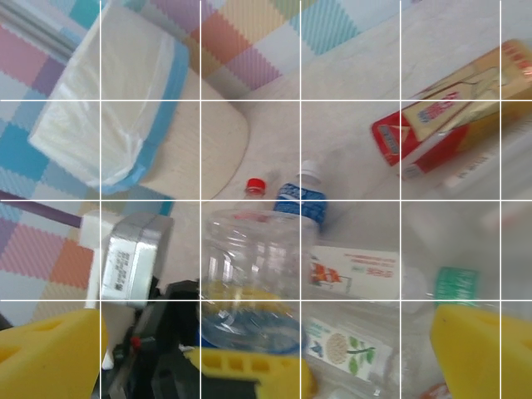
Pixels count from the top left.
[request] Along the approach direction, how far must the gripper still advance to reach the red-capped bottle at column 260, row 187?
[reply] 0.381m.
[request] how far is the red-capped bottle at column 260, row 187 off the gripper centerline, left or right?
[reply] Left by 0.006m.
